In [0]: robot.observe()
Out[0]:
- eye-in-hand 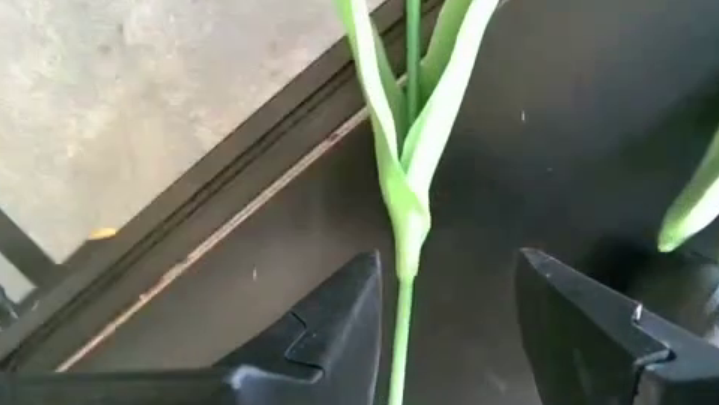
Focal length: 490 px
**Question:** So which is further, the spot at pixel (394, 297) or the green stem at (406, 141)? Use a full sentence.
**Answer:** Of the pair the spot at pixel (394, 297) and the green stem at (406, 141), the one farther out is the spot at pixel (394, 297).

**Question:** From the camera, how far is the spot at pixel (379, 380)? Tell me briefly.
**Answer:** The spot at pixel (379, 380) sits 17.0 cm from the camera.

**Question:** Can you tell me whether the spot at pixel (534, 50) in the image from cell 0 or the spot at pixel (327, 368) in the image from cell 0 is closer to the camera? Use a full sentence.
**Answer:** Between the spot at pixel (534, 50) in the image from cell 0 and the spot at pixel (327, 368) in the image from cell 0, the one closer to the camera is the spot at pixel (327, 368) in the image from cell 0.

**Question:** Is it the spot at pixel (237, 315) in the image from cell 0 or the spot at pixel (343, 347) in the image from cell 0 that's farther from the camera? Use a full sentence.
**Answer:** As for the spot at pixel (237, 315) in the image from cell 0 and the spot at pixel (343, 347) in the image from cell 0, the farther away is the spot at pixel (237, 315) in the image from cell 0.

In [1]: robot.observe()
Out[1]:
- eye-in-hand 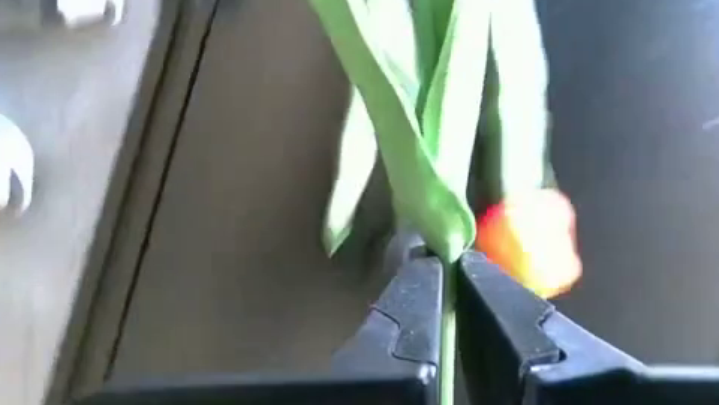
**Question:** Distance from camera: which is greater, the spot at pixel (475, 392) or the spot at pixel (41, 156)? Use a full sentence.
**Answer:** Of the two, the spot at pixel (475, 392) and the spot at pixel (41, 156), the farther is the spot at pixel (41, 156).

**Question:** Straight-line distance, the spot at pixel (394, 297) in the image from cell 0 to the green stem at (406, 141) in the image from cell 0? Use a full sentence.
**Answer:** The straight-line distance between the spot at pixel (394, 297) in the image from cell 0 and the green stem at (406, 141) in the image from cell 0 is 5.7 cm.

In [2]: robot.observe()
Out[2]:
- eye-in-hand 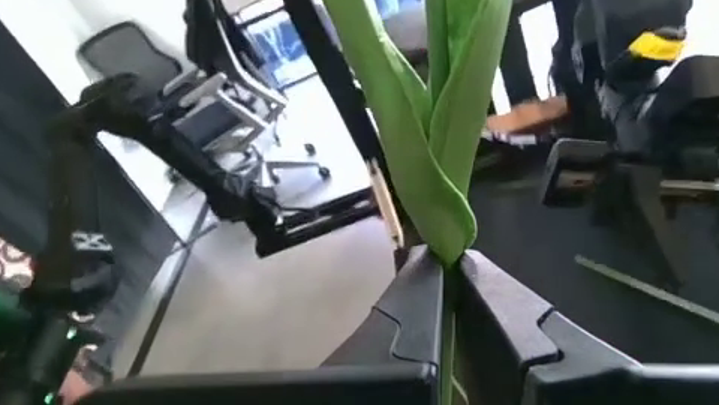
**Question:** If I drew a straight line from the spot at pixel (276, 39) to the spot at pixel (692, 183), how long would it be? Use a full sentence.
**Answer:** The distance separating the spot at pixel (276, 39) and the spot at pixel (692, 183) is roughly 336.0 cm.

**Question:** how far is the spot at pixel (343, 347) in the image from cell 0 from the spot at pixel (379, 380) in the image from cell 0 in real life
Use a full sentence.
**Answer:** Measured in 3D, the distance from the spot at pixel (379, 380) in the image from cell 0 to the spot at pixel (343, 347) in the image from cell 0 is 11.3 cm.

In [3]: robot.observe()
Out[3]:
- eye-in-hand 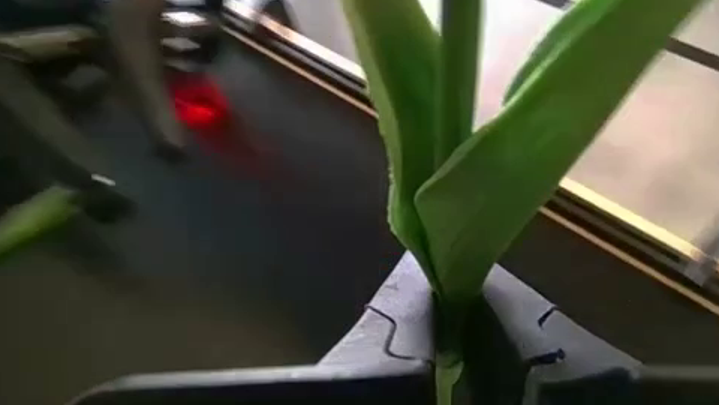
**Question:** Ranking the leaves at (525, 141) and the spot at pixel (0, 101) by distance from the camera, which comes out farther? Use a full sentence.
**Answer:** Comparing the spot at pixel (0, 101) and the leaves at (525, 141), the more distant object is the spot at pixel (0, 101).

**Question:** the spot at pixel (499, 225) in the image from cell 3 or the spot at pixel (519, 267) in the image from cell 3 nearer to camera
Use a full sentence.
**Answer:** Checking the spot at pixel (499, 225) in the image from cell 3 against the spot at pixel (519, 267) in the image from cell 3, the one with less depth is the spot at pixel (499, 225) in the image from cell 3.

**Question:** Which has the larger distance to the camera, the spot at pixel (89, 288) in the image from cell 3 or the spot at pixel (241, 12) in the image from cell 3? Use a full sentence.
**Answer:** Seen from the camera, of the spot at pixel (89, 288) in the image from cell 3 and the spot at pixel (241, 12) in the image from cell 3 the further one is the spot at pixel (241, 12) in the image from cell 3.

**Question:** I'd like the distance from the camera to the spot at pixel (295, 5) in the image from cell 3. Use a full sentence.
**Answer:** The camera sees the spot at pixel (295, 5) in the image from cell 3 at a depth of 213.0 cm.

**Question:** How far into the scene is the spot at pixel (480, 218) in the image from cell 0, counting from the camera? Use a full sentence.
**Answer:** The distance from the camera to the spot at pixel (480, 218) in the image from cell 0 is 15.5 cm.

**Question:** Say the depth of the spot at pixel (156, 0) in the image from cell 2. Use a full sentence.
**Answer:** The range from the camera to the spot at pixel (156, 0) in the image from cell 2 is 346.7 cm.

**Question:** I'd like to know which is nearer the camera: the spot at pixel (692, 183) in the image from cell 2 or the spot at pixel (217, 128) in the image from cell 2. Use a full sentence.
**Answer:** Comparing the spot at pixel (692, 183) in the image from cell 2 with the spot at pixel (217, 128) in the image from cell 2, the nearer to the camera is the spot at pixel (692, 183) in the image from cell 2.

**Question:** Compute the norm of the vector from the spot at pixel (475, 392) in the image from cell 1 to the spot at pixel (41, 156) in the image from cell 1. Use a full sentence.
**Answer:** Measured in 3D, the distance from the spot at pixel (475, 392) in the image from cell 1 to the spot at pixel (41, 156) in the image from cell 1 is 20.5 cm.

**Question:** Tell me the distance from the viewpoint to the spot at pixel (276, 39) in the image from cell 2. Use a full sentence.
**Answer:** The distance from the camera to the spot at pixel (276, 39) in the image from cell 2 comes out to 338.5 cm.

